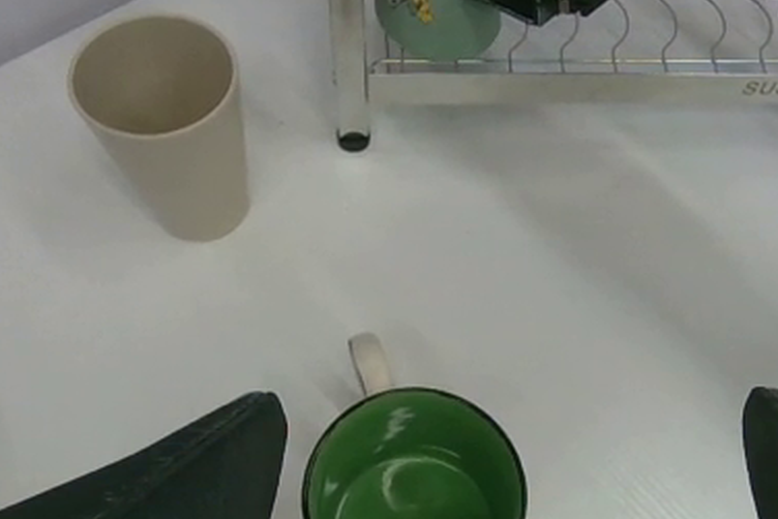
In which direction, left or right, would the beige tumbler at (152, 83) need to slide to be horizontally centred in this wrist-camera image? right
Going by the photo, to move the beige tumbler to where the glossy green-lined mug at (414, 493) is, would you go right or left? right
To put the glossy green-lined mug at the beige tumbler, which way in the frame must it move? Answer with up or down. up
